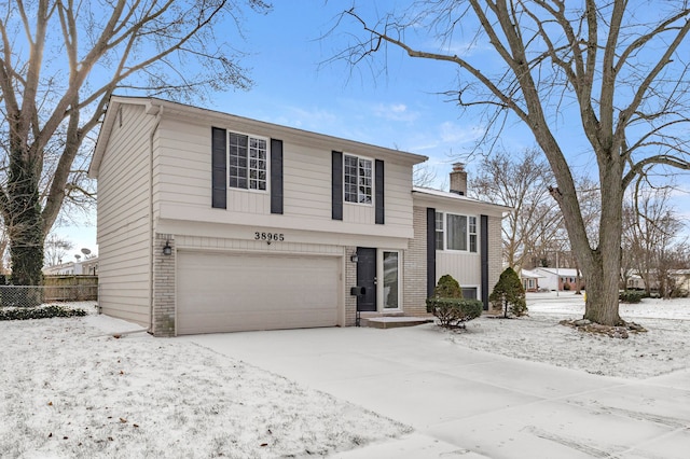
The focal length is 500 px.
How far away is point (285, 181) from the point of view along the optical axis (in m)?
12.3

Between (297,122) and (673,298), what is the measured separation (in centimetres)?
2400

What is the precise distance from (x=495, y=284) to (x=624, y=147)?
19.4 feet

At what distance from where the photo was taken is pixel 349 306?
13461mm

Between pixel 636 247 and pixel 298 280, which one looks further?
pixel 636 247

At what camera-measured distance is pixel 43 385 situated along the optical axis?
19.3 feet

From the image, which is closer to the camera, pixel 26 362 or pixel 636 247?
pixel 26 362

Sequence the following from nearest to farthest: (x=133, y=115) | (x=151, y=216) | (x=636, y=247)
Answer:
(x=151, y=216) → (x=133, y=115) → (x=636, y=247)

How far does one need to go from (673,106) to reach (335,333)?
964 cm

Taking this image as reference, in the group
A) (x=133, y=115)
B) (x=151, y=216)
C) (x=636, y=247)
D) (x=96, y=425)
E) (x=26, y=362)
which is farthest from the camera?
(x=636, y=247)

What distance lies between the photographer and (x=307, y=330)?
12461 mm

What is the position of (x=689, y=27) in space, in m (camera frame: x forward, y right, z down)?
(11.95, 8.26, -4.85)

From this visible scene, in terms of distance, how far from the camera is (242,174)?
38.4 feet

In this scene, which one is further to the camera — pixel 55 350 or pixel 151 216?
pixel 151 216

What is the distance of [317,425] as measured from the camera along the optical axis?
4.73m

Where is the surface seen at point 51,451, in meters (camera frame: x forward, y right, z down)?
(3.86, -2.28, 1.73)

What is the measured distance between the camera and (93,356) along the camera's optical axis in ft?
25.6

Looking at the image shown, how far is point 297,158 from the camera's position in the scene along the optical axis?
12578 mm

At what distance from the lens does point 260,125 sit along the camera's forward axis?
11.7 meters

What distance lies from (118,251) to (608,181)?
44.0 feet

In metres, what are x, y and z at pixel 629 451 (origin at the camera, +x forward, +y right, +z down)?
(4.23, 2.41, 1.89)

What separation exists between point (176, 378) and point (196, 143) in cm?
612

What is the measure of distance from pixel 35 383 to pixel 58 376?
349 mm
